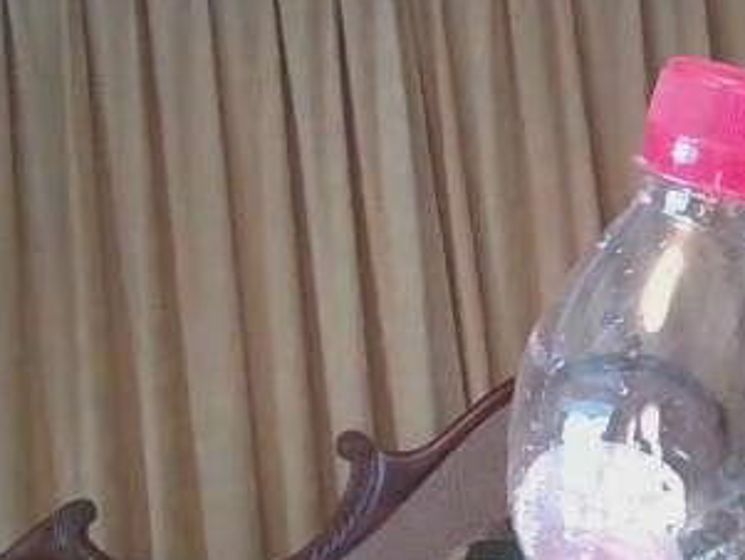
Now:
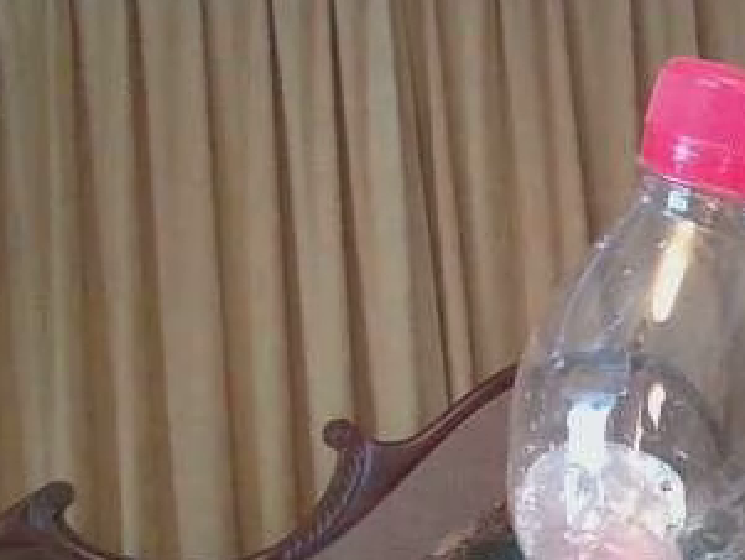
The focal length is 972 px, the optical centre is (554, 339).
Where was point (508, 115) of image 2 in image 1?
[519, 116]
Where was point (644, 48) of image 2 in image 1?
[655, 42]
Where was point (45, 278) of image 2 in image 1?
[69, 296]
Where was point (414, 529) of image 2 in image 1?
[429, 539]
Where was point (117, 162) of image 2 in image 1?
[134, 179]
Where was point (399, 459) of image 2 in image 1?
[414, 468]
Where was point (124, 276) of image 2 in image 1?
[145, 291]
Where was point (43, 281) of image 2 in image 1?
[67, 298]
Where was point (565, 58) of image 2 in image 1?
[574, 56]
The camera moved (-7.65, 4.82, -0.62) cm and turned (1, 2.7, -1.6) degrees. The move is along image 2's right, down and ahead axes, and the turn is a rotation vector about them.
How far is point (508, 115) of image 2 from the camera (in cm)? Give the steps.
Same point in image 1: (519, 116)
Lens distortion: small
Corrected for the turn = (519, 116) rotated by (-1, -2.7, 1.6) degrees = (479, 132)
Disparity in x = 479 - 508 = -29 px
Pixels from centre = 479 - 554 = -75 px
Depth = (focal length * move right - pixels from centre * move ahead) / disparity = (972 * (-7.65) - (-75) * (-0.62)) / (-29) = (-7435.8 - 46.5) / (-29) = -7482.3 / (-29) = 258.0 cm
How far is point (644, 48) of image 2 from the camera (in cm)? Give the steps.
Same point in image 1: (655, 42)
Lens distortion: small
Corrected for the turn = (655, 42) rotated by (-1, -2.7, 1.6) degrees = (616, 64)
Disparity in x = 616 - 644 = -28 px
Pixels from centre = 616 - 554 = 62 px
Depth = (focal length * move right - pixels from centre * move ahead) / disparity = (972 * (-7.65) - 62 * (-0.62)) / (-28) = (-7435.8 - (-38.44)) / (-28) = -7397.36 / (-28) = 264.2 cm
